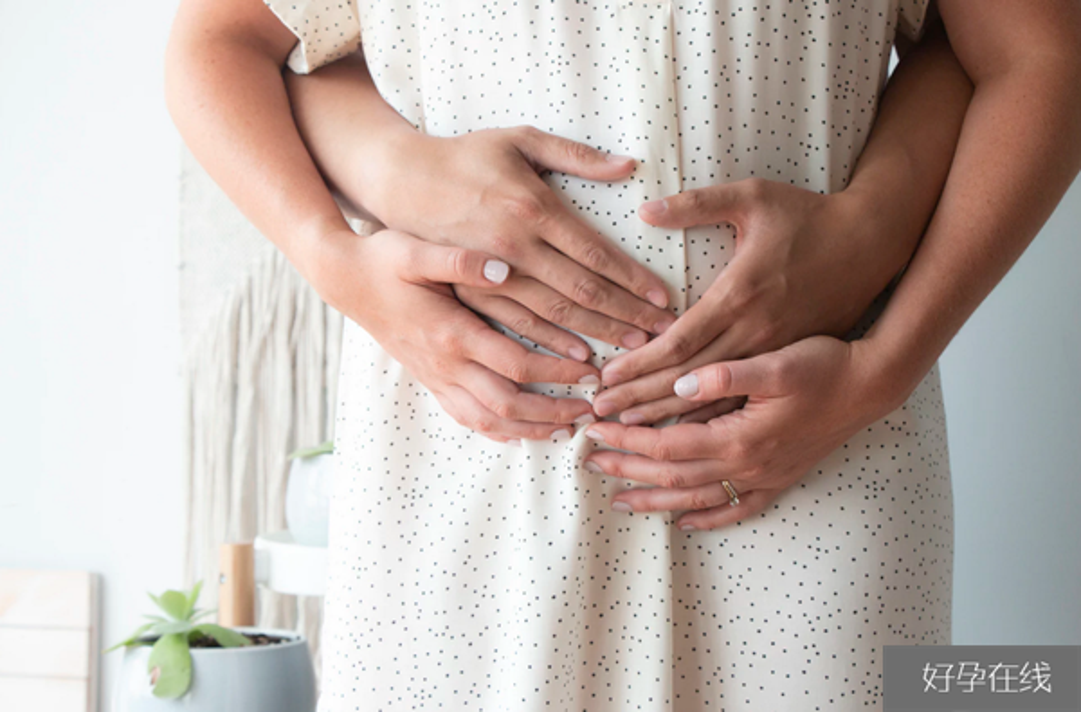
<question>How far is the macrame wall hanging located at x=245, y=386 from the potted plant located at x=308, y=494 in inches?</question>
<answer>I get 12.4 inches.</answer>
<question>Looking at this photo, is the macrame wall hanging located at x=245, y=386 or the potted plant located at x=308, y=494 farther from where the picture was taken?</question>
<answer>That would be the macrame wall hanging.</answer>
